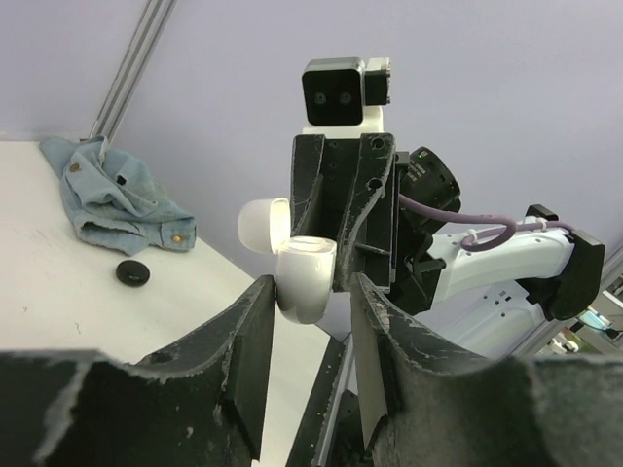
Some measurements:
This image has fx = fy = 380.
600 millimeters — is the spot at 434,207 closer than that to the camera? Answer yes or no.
yes
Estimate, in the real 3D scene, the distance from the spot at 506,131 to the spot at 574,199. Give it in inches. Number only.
7.0
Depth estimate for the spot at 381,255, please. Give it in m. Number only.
0.228
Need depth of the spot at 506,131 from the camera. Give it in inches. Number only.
27.3
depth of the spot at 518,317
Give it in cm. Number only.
46.6
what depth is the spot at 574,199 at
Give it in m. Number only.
0.693
